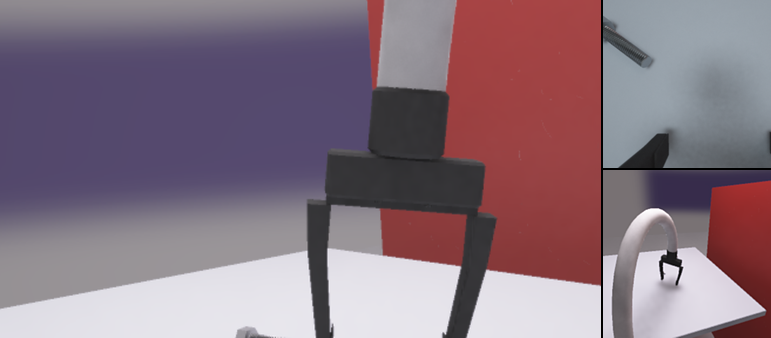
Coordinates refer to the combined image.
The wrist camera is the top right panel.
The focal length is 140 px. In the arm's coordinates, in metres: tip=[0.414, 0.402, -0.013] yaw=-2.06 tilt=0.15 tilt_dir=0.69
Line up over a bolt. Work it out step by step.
Bolt: at (606, 32)
Going straight down, the gripper lands at: (719, 137)
Offset right in the image ≈ -0.097 m
Offset up in the image ≈ 0.092 m
Image right, in the arm's axes = (cos(yaw), sin(yaw)) = (cos(-2.06), sin(-2.06)) = (-0.470, -0.883)
Image up, in the arm's axes = (-sin(yaw), cos(yaw)) = (0.883, -0.470)
Move = offset right × image right + offset up × image up = -0.097 × (-0.470, -0.883) + 0.092 × (0.883, -0.470) = (0.127, 0.042) m
New position = tip + move = (0.414, 0.402) + (0.127, 0.042) = (0.541, 0.444) m
Length of the move = √(0.127² + 0.042²) = 0.134 m
Lined up to begin with (within 0.02 m)? 0.134 ≥ 0.02, so no
